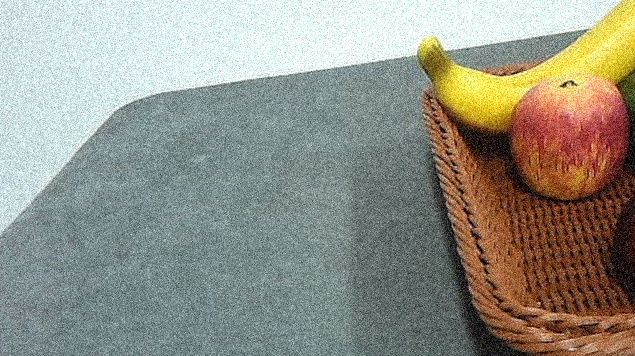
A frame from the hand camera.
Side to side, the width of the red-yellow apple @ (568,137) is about 67 mm.
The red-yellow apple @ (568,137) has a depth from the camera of 341 mm.
